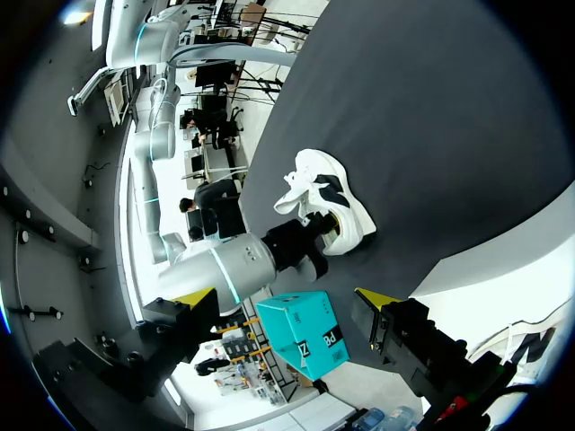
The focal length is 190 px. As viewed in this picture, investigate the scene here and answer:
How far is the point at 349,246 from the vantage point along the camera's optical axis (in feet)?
1.214

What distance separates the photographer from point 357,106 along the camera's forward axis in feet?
1.108

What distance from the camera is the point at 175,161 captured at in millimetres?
3504

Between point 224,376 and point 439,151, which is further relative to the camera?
point 224,376

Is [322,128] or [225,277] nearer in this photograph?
[225,277]

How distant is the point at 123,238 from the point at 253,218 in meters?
2.921

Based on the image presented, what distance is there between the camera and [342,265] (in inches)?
19.36

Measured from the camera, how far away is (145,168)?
1.725 ft

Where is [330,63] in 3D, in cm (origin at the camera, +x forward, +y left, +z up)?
(35.2, -11.3, 40.1)

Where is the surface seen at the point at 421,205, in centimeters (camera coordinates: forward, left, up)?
(27.1, -23.9, 2.6)

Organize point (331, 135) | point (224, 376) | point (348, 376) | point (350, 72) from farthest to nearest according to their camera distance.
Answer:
point (224, 376), point (348, 376), point (331, 135), point (350, 72)

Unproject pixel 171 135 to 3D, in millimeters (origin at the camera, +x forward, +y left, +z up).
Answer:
(536, 407, 302)

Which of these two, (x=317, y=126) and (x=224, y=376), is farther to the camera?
(x=224, y=376)

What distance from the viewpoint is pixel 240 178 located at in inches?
137.09

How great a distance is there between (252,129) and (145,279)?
3144 millimetres

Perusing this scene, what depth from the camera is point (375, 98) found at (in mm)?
291

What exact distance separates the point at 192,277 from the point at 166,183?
12.741 ft

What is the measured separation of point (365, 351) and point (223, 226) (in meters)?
1.760

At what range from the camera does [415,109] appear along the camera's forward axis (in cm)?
23.0

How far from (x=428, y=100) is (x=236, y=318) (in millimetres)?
3016

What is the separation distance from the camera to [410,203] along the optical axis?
0.292 metres

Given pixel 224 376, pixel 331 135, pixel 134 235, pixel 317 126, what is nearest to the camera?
pixel 331 135
